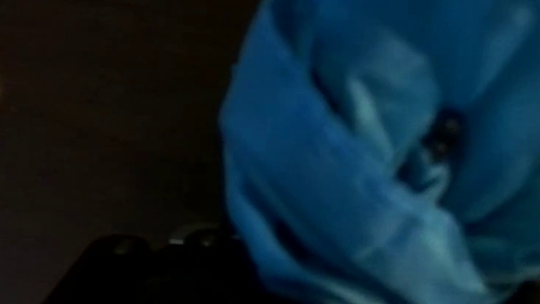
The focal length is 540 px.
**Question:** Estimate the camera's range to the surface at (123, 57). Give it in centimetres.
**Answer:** around 13.4 centimetres

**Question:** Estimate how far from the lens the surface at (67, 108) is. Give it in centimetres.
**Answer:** around 14.8 centimetres

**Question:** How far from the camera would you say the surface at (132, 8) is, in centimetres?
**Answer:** around 12.4 centimetres

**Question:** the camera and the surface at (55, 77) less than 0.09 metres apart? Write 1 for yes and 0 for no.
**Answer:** 0

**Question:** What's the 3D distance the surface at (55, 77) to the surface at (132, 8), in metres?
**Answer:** around 0.034 metres

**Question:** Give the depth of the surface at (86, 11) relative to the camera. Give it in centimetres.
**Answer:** around 12.6 centimetres

